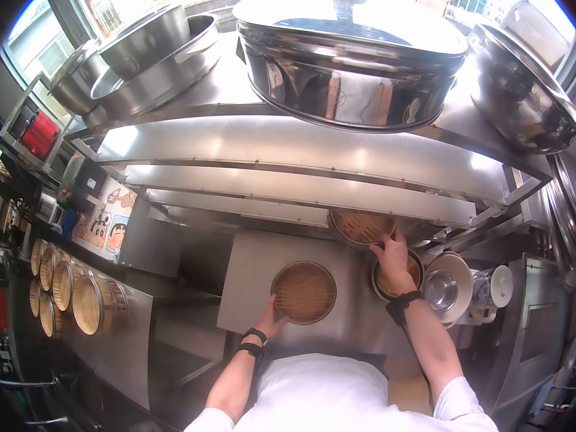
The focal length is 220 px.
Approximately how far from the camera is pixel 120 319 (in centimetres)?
53.6

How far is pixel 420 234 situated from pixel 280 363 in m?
0.616

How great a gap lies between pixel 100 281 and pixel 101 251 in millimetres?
454

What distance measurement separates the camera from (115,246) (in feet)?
2.800

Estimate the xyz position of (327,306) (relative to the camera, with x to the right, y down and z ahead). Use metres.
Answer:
(0.132, 0.310, 0.704)

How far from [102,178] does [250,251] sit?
1.074 metres

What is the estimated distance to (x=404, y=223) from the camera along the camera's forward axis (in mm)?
656

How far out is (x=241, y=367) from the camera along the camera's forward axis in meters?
0.417

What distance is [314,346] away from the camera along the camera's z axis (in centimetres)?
118.4

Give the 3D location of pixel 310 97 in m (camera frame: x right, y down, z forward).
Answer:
(0.029, -0.162, 0.272)

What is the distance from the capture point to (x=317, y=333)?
1138mm

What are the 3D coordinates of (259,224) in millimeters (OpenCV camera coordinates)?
(-113, 33, 873)

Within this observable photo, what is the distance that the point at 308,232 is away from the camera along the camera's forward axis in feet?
2.853

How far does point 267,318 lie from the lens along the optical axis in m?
0.589

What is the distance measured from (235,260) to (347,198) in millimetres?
490

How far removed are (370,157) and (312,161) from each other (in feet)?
0.369

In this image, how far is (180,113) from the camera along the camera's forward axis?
0.799 metres
